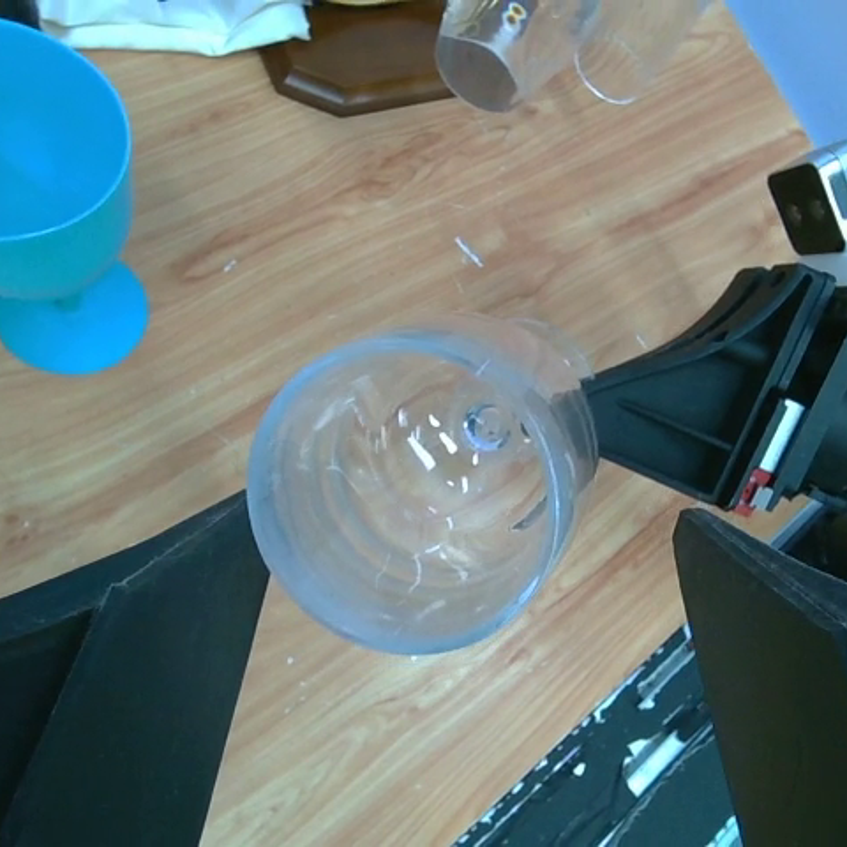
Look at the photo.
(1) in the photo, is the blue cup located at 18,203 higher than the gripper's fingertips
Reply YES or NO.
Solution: YES.
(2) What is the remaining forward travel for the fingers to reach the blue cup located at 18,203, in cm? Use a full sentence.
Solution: Only counting the approach direction, the blue cup located at 18,203 is forward of the fingertip plane by 17.8 cm.
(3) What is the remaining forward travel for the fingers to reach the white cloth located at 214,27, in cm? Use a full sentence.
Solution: Only counting the approach direction, the white cloth located at 214,27 is forward of the fingertip plane by 37.6 cm.
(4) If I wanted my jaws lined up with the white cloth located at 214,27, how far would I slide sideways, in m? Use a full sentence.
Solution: The lateral shift required before the jaws line up with the white cloth located at 214,27 is 0.171 m to the left.
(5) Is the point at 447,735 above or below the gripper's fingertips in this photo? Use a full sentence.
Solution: In the photo, the point at 447,735 is below the gripper's fingertips.
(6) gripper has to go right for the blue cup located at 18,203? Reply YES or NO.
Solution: NO
